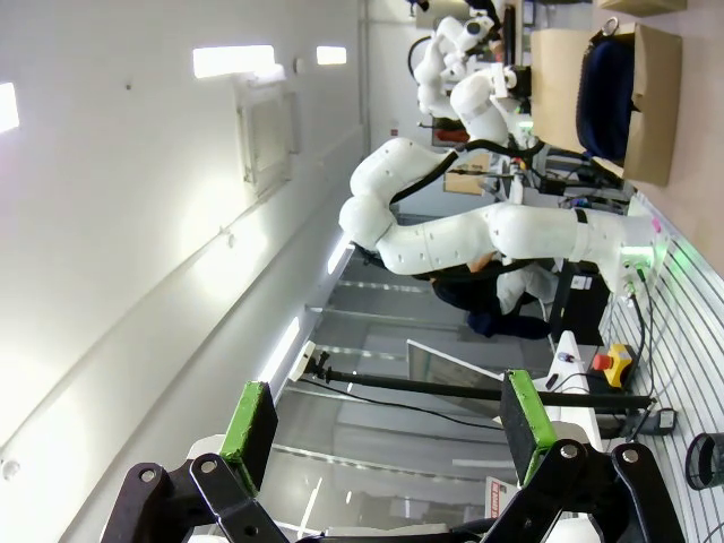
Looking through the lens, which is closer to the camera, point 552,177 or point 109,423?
point 109,423

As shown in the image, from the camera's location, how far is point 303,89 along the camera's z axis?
3.659 meters

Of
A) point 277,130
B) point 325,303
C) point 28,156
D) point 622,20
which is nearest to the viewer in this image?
point 622,20

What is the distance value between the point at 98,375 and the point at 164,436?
26.19 inches

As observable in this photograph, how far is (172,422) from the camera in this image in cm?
215.9

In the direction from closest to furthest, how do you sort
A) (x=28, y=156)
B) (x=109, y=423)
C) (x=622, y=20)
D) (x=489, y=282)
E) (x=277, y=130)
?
1. (x=622, y=20)
2. (x=28, y=156)
3. (x=109, y=423)
4. (x=489, y=282)
5. (x=277, y=130)

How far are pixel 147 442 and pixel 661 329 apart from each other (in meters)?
2.300

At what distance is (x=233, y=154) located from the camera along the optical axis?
8.625 ft

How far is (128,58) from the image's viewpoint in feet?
4.982

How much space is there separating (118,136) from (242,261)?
1.417m

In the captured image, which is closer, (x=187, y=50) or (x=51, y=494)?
(x=51, y=494)

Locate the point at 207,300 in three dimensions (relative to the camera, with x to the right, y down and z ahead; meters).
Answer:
(-0.970, 0.126, 2.482)

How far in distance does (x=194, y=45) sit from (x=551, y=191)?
221.8 centimetres

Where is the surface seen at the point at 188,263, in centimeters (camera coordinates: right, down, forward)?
(-100.4, -10.0, 225.4)

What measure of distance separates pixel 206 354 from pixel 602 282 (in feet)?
7.952

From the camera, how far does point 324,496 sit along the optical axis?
2.582m

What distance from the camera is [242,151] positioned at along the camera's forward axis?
2.744 m

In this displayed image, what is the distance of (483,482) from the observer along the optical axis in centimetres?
265.4

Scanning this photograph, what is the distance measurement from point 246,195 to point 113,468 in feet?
6.597

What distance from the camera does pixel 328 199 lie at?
462.2 cm

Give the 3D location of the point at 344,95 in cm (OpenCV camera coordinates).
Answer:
(-21.9, -234.3, 489.6)

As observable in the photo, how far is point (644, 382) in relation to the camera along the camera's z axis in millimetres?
744

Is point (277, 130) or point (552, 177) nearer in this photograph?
point (552, 177)
